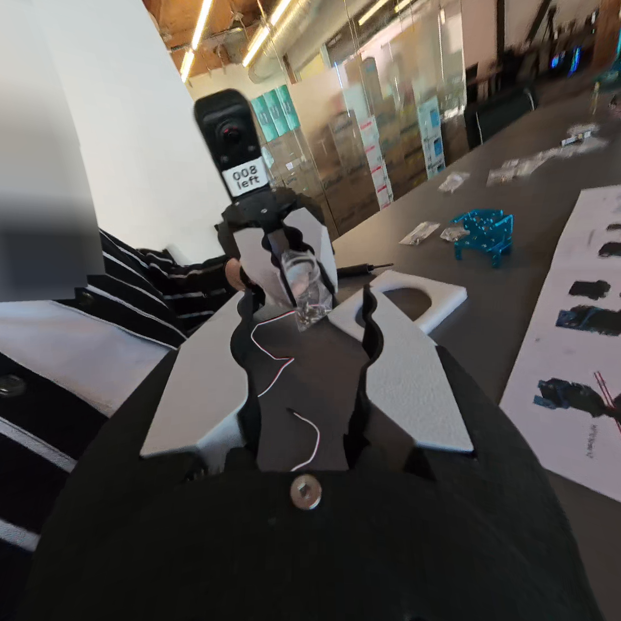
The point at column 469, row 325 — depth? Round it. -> 26 cm
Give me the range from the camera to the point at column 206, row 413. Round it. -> 7 cm
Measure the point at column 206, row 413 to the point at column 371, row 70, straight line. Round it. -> 377 cm
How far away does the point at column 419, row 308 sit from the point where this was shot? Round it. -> 31 cm
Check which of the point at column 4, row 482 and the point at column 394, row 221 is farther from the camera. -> the point at column 394, row 221
